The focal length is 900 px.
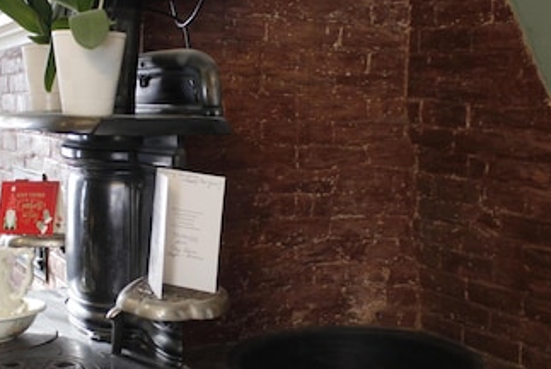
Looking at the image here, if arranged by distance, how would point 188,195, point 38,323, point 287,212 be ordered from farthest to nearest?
point 287,212, point 38,323, point 188,195

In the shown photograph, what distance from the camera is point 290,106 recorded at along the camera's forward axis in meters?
2.41

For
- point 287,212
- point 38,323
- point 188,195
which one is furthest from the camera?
point 287,212

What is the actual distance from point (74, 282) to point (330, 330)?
796mm

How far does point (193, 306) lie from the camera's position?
1.68 meters

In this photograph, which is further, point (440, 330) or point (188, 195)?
point (440, 330)

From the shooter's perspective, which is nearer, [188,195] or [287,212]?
[188,195]

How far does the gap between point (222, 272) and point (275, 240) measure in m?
0.18

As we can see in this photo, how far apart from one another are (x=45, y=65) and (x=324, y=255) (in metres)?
0.93

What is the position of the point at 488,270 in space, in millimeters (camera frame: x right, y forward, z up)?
(550, 2321, -223)

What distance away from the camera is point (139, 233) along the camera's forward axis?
6.28 feet

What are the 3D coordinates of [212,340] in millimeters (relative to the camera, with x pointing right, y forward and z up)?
(-167, 2346, -412)

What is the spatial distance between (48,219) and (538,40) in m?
1.31

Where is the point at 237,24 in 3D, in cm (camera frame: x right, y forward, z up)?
(-10, 232, 41)

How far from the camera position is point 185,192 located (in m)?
1.74

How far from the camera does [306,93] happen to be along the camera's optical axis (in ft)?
7.97

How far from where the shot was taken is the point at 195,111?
2.01 meters

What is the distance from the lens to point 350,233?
2.53m

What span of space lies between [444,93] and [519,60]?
29 cm

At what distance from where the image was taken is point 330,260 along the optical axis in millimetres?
2509

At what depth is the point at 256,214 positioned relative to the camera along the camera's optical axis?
239 centimetres

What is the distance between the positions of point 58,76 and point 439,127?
3.57 feet

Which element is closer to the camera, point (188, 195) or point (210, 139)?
point (188, 195)
